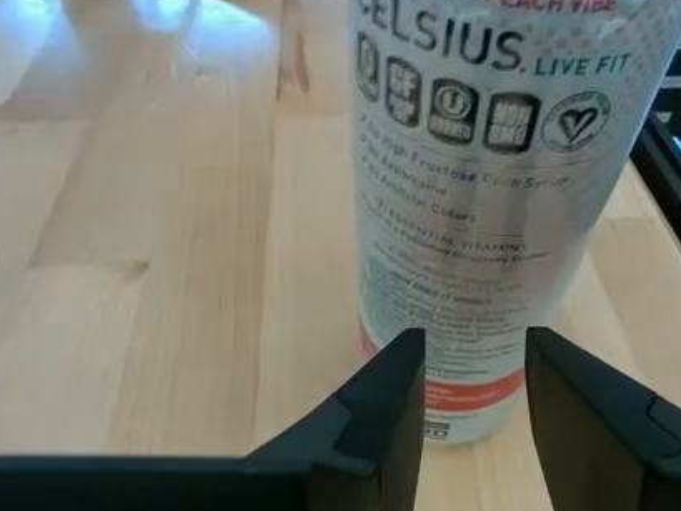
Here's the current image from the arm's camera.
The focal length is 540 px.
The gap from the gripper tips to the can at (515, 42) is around 59 millimeters.
